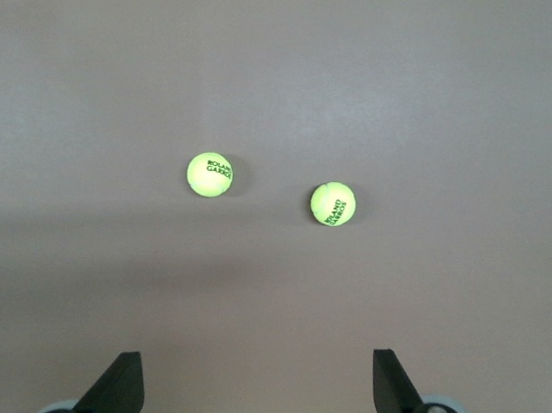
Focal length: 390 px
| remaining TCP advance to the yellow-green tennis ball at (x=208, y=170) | 424 mm |
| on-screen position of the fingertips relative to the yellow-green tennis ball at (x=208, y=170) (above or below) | Below |
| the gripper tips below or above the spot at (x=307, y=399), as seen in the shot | Above |
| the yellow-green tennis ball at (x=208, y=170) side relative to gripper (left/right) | Left |
